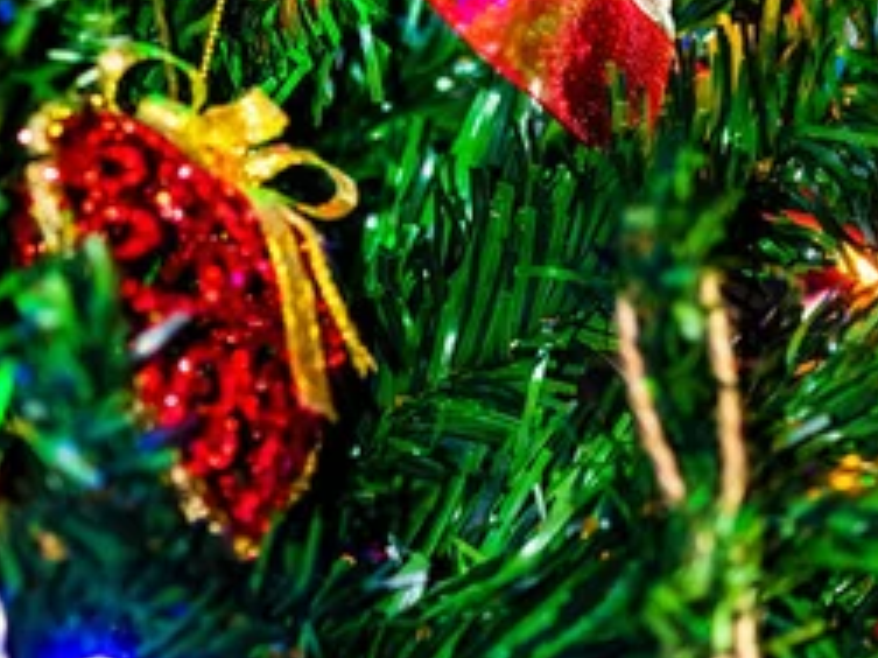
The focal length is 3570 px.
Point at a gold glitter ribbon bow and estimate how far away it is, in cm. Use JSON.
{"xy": [278, 215], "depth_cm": 68.0}
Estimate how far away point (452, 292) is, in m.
0.74
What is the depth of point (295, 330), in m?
0.67
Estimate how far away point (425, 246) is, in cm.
75.0
